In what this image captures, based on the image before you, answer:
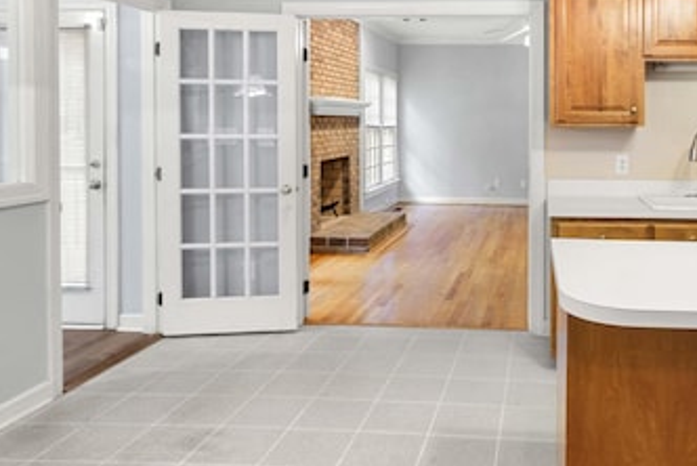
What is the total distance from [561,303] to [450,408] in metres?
1.60

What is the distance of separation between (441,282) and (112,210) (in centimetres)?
254

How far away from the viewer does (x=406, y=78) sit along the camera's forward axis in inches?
429

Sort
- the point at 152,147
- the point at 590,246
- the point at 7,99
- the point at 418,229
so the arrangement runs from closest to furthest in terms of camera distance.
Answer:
1. the point at 590,246
2. the point at 7,99
3. the point at 152,147
4. the point at 418,229

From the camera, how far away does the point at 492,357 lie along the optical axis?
12.9 feet

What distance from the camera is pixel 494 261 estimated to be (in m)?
6.56

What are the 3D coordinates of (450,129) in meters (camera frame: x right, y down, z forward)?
(1.59, -1.61, 10.69)

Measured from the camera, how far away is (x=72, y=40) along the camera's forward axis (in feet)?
15.4

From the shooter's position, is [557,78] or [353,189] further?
[353,189]

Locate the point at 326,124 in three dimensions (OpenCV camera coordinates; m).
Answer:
(-0.22, -1.20, 7.84)

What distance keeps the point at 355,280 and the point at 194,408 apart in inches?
104

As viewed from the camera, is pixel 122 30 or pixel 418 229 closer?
pixel 122 30

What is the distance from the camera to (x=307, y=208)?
4876 mm

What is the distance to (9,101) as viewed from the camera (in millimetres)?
3560

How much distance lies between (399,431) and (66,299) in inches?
110

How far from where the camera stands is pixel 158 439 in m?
3.19

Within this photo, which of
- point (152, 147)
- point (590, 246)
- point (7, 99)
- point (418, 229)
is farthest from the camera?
point (418, 229)

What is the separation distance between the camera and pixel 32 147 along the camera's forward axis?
3.54 metres

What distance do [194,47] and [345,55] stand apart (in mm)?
4215

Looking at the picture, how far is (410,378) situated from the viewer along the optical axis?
3699mm

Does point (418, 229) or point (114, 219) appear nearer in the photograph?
point (114, 219)

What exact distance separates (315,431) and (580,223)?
1638mm

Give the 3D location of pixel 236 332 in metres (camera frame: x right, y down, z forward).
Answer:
(-0.66, 0.60, 4.65)
